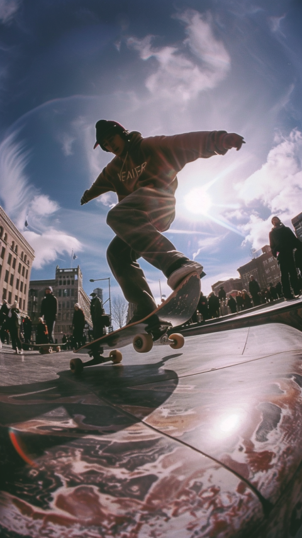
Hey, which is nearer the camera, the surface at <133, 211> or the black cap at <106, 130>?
The surface at <133, 211> is the nearer one.

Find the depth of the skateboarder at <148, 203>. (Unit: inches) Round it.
Somewhere near 69 inches.

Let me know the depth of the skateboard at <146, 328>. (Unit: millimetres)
About 1608 millimetres.

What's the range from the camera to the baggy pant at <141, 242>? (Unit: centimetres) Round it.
160 centimetres from the camera.

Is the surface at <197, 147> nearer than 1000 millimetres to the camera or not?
No

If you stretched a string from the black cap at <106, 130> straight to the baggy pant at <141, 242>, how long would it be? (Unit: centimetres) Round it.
It's about 91 centimetres.

